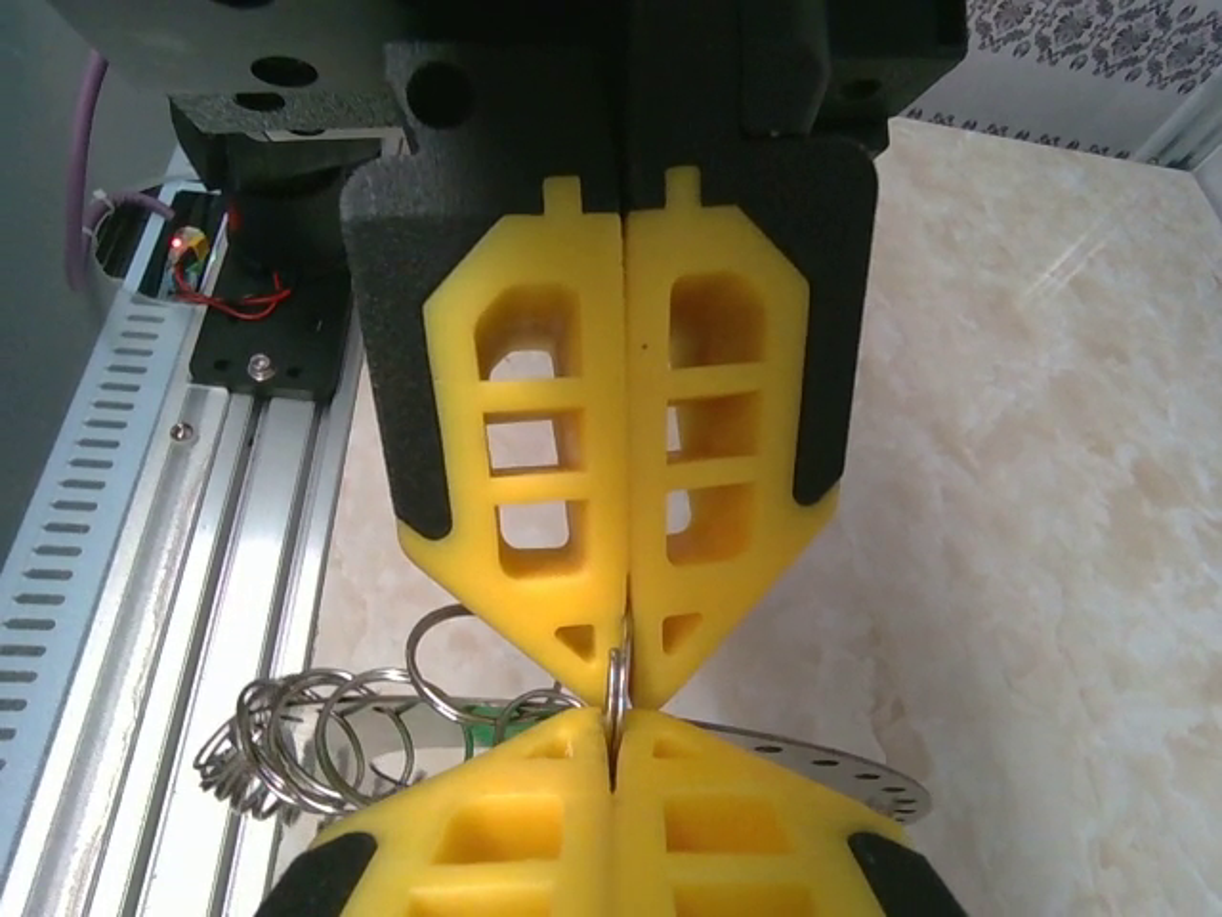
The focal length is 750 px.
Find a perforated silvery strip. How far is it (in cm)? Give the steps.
Pixel: (52, 574)
Endpoints: (22, 526), (109, 556)
Size in pixels = √((109 − 22)² + (556 − 526)²) = 92 px
Real size ≈ 4.0 cm
Depth = focal length × real size / size in pixels = 750 × 4.0 / 92 = 32.6 cm
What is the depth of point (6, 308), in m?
0.374
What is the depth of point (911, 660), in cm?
38.6
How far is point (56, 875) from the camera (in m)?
0.269
